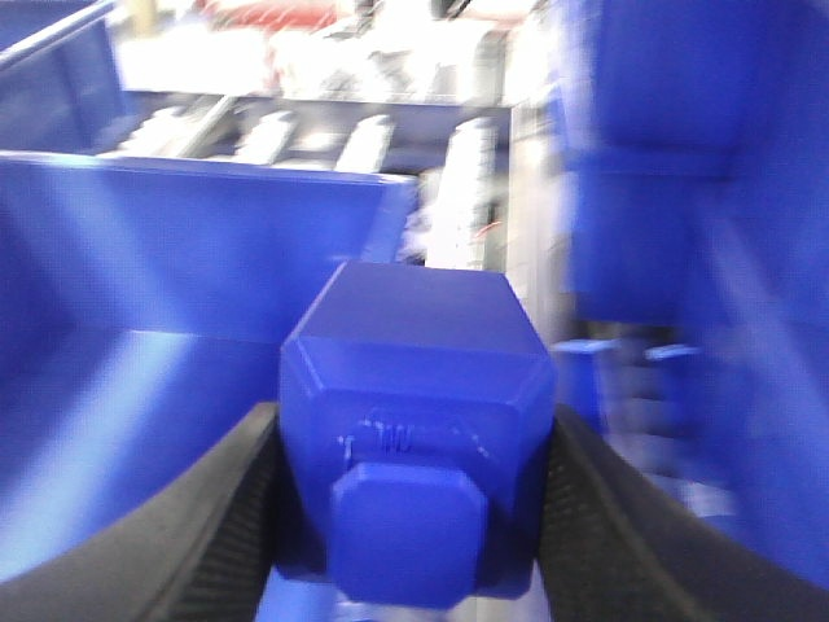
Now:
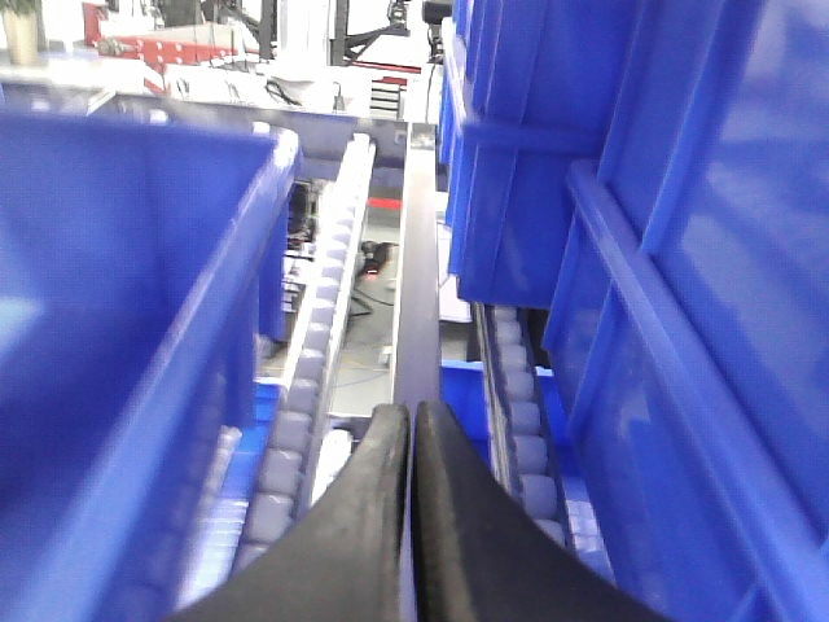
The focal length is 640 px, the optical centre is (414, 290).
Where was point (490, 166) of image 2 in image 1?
[607, 192]
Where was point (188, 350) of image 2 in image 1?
hidden
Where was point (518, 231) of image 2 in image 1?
[638, 254]
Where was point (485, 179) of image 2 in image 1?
[601, 205]
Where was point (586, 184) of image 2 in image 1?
[715, 222]
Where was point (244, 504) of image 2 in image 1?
hidden
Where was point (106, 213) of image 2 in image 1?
[235, 256]
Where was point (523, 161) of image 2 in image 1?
[644, 186]
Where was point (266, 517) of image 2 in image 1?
hidden
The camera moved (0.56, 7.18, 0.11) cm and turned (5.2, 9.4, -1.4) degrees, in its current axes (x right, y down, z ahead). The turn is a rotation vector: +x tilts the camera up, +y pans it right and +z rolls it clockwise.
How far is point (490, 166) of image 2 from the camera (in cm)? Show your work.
Match in image 1: (607, 192)
Lens distortion: small
Corrected for the turn = (607, 192) rotated by (-5.2, -9.4, 1.4) degrees = (497, 257)
Disparity in y = 257 - 166 = 91 px
Pixels from centre = 257 - 290 = -33 px
Depth = (focal length * move down - pixels from centre * move ahead) / disparity = (640 * 7.18 - (-33) * 0.11) / 91 = (4595.2 - (-3.63)) / 91 = 4598.83 / 91 = 50.5 cm
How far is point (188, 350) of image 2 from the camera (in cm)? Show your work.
Match in image 1: hidden, so can't triangulate
Depth ≈ 25.8 cm
